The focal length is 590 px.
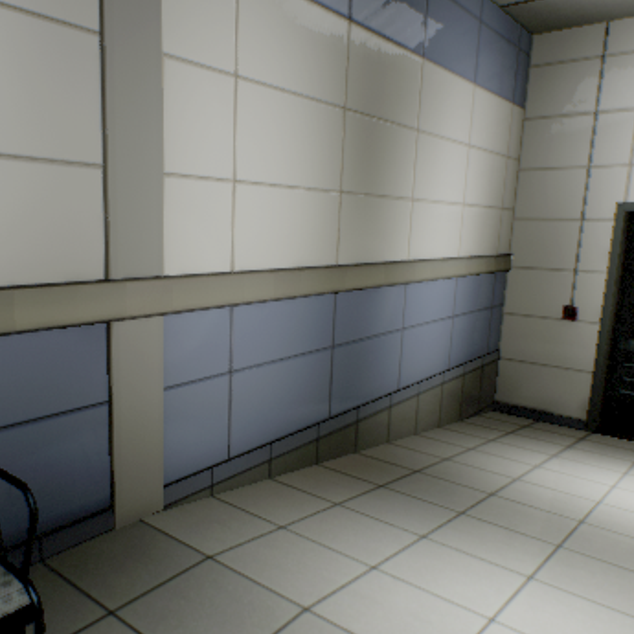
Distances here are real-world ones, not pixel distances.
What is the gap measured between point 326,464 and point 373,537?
1.12 meters

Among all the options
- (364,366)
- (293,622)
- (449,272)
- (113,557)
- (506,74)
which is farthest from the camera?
(506,74)

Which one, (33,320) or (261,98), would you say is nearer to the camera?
(33,320)

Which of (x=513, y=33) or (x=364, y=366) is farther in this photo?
(x=513, y=33)

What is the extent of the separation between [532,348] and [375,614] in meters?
4.90

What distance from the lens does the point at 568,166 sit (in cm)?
623

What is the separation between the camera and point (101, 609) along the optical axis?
2013 millimetres

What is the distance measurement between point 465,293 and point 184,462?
11.9ft

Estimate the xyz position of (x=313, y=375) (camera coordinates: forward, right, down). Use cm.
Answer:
(380, -4, 39)

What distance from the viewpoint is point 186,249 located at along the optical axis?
2.77 metres

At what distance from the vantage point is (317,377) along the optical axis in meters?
3.84

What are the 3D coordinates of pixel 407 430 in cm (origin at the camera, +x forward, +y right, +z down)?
(504, 73, 97)

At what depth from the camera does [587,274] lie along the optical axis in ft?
20.4

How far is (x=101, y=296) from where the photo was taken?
7.66 ft

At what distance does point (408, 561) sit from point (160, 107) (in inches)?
89.8

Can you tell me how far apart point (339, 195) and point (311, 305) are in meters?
0.73

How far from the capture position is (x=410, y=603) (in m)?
2.30

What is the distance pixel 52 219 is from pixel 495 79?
4.70 m

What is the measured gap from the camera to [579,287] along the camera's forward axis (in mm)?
6271

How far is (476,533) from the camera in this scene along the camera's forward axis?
3118mm

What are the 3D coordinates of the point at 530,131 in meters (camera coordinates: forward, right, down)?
(6.39, 2.12, -1.87)

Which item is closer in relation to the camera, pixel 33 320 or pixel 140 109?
pixel 33 320

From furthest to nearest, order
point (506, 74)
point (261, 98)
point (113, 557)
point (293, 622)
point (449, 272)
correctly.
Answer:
point (506, 74)
point (449, 272)
point (261, 98)
point (113, 557)
point (293, 622)
